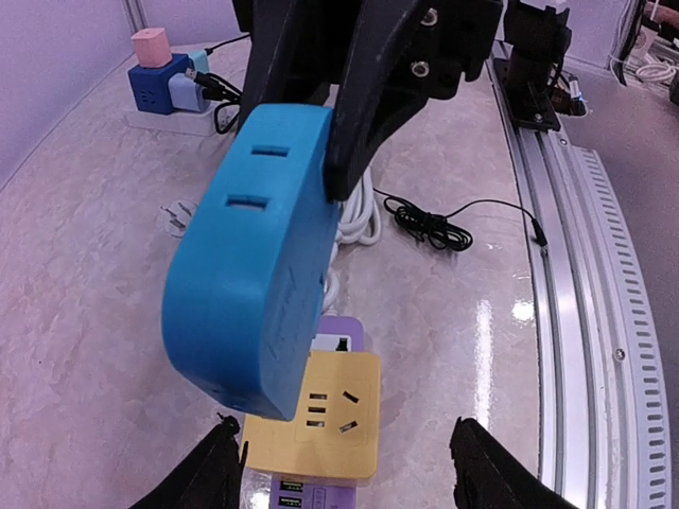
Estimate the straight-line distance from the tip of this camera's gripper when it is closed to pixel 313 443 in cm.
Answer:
5.8

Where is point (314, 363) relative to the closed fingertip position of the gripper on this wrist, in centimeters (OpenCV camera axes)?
(-1.3, -0.1, 7.2)

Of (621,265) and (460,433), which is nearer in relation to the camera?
(460,433)

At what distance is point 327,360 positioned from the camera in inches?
6.58

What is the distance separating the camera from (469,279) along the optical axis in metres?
0.29

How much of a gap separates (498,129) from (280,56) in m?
0.41

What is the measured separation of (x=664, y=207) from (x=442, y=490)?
418 millimetres

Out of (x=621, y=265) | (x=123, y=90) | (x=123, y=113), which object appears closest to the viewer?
(x=621, y=265)

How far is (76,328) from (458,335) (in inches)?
12.81

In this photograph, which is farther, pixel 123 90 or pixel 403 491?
pixel 123 90

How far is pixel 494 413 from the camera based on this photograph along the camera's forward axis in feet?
0.76

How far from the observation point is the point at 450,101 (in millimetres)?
457

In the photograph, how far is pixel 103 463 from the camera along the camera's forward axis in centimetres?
20.8

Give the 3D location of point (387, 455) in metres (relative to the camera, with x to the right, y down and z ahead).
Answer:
(0.031, 0.130, 0.218)

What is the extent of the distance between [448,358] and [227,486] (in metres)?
0.20

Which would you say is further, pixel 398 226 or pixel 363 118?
pixel 398 226

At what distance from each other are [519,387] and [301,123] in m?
0.25

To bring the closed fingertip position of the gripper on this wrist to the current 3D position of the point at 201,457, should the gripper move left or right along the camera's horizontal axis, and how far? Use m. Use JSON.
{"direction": "left", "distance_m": 0.033}

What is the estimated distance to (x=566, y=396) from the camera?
0.23 metres

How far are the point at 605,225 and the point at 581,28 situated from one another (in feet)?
1.60

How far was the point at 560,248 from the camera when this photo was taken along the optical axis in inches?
12.17

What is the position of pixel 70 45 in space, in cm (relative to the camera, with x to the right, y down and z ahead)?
(-51.1, -39.8, 50.0)

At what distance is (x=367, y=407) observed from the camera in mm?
152

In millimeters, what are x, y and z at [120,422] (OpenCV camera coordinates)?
(-165, 126, 229)

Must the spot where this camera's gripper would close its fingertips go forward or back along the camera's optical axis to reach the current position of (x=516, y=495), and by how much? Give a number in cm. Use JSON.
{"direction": "back", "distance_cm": 3.9}

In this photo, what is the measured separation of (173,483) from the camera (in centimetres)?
6.3

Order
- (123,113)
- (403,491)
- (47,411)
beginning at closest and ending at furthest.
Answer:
(403,491) < (47,411) < (123,113)
